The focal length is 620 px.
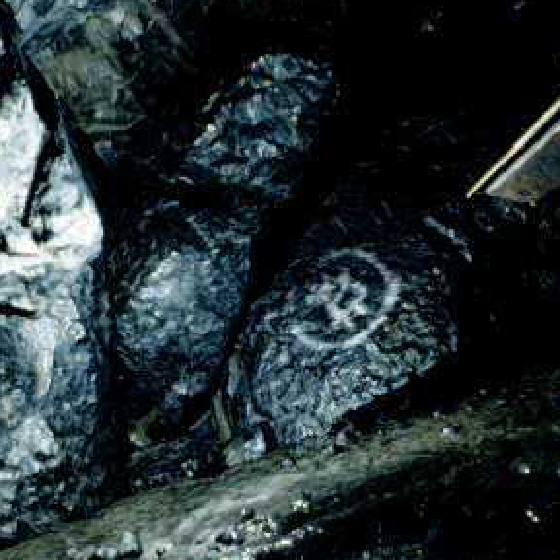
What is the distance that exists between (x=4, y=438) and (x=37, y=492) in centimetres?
81

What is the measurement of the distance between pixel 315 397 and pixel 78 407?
3471 millimetres

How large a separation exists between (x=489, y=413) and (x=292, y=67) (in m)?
5.82

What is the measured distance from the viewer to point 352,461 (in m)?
6.96

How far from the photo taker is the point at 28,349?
8188 mm

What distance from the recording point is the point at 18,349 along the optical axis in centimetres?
804

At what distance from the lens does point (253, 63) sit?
9937 millimetres

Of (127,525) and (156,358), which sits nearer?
(127,525)

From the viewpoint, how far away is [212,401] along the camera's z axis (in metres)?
10.3

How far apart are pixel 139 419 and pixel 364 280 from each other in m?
4.30

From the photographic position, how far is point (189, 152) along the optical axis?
10.4 m

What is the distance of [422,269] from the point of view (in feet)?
31.8

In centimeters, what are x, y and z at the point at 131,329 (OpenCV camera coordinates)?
(-229, 79, 951)

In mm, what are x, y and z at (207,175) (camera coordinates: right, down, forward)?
(-1183, -1624, 10370)

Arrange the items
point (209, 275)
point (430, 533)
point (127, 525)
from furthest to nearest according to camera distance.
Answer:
1. point (209, 275)
2. point (127, 525)
3. point (430, 533)

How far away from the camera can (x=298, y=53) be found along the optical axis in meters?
9.83

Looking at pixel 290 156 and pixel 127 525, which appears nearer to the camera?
pixel 127 525

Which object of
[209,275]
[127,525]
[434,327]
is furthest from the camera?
[209,275]

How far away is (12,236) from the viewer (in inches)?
211

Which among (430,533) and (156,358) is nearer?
(430,533)

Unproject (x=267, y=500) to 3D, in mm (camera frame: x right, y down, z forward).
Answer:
(-140, 2459, 6638)

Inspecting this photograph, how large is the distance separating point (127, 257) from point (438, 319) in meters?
4.84

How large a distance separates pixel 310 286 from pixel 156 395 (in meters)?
3.05
